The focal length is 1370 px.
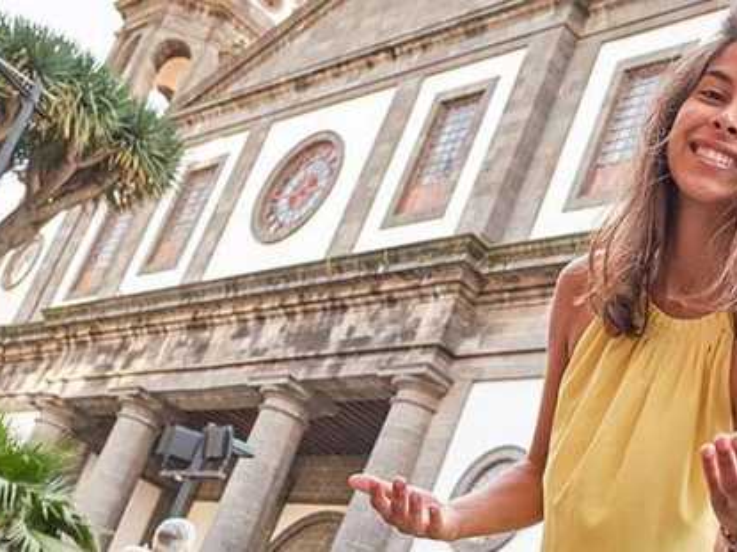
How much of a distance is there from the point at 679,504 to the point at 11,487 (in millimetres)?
9502

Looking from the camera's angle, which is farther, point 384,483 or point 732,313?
point 384,483

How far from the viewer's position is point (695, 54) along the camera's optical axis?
204 centimetres

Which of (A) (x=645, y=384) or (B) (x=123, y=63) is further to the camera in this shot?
(B) (x=123, y=63)

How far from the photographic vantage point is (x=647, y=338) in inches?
75.8

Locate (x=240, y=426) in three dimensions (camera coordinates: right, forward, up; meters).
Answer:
(-2.20, 23.58, -2.60)

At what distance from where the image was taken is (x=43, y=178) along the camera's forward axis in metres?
17.3

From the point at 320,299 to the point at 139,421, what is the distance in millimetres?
4406

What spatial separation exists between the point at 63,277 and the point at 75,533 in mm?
17278

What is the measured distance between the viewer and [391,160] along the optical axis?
21.1m

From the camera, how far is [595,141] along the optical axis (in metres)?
18.2

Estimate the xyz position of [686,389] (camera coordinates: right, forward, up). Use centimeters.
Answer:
(41, 179, -15)

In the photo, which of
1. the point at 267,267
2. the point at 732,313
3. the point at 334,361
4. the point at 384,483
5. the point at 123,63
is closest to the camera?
the point at 732,313

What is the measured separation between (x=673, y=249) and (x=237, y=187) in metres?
22.5

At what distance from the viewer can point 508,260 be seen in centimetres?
1742

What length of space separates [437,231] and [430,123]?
2.54 m

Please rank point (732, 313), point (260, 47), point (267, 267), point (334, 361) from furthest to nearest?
point (260, 47), point (267, 267), point (334, 361), point (732, 313)

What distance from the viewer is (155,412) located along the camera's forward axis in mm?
21978

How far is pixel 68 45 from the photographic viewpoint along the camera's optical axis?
686 inches

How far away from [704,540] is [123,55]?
31.4 m

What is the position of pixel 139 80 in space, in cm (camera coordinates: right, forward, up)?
(-513, 3070, 438)

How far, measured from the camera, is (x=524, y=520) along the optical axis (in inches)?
87.2

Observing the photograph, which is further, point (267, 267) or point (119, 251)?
point (119, 251)
